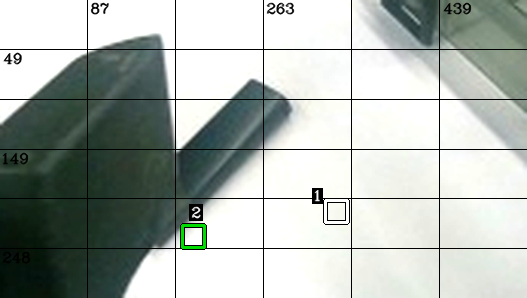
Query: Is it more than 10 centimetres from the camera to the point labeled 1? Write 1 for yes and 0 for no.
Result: 1
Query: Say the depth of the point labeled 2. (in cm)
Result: roughly 20.4 centimetres
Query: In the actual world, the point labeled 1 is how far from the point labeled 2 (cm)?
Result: roughly 4.3 centimetres
